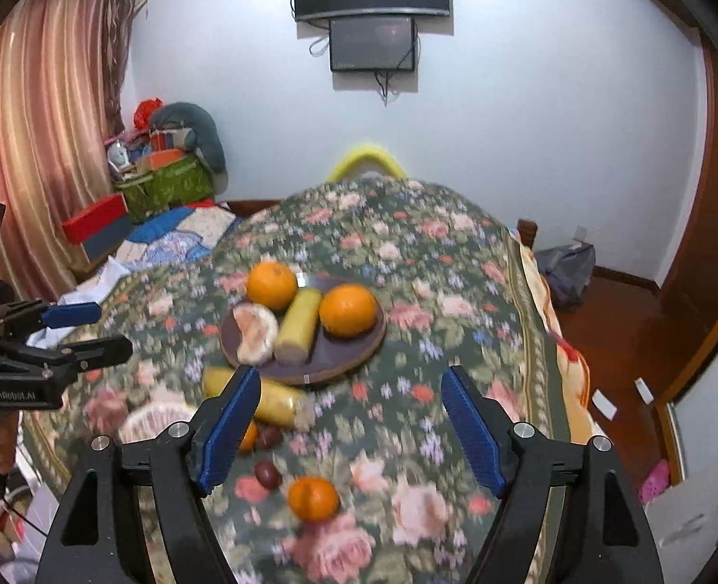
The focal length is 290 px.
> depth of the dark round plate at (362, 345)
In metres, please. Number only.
0.30
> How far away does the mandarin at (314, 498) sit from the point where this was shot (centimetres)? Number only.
17
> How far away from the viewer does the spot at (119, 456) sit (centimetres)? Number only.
5
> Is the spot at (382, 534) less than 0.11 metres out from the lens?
no
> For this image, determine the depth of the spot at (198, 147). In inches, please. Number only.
54
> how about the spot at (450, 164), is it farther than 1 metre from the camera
yes
